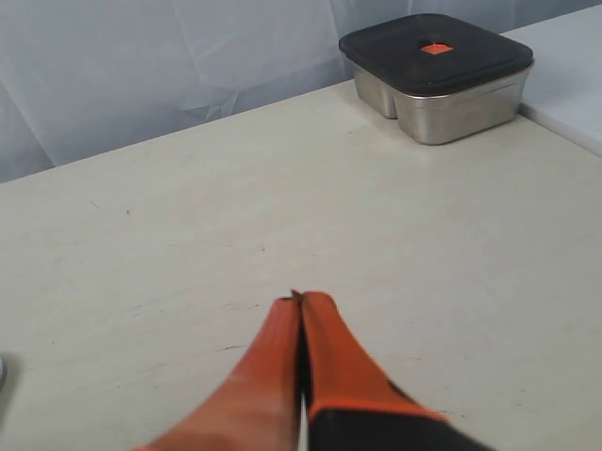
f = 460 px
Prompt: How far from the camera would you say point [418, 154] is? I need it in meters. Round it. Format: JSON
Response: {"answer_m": 0.49}

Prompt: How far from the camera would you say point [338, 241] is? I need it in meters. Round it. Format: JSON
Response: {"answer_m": 0.40}

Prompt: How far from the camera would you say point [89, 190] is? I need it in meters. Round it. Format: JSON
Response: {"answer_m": 0.56}

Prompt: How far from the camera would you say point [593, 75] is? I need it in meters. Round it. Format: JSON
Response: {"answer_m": 0.53}

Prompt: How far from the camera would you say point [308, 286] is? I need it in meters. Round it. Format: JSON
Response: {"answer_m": 0.37}

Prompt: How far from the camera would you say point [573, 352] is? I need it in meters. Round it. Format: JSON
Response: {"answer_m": 0.28}

